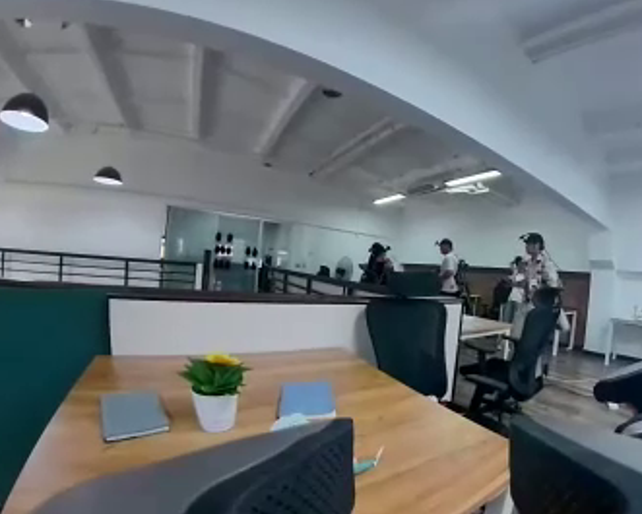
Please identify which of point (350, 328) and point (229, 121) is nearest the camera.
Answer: point (350, 328)
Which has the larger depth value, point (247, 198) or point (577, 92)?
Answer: point (247, 198)
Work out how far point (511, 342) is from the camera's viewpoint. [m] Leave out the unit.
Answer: 2.12
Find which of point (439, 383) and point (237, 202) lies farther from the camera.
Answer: point (237, 202)
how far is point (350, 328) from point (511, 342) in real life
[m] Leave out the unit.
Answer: 1.71
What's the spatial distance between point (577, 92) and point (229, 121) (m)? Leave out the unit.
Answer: 5.39
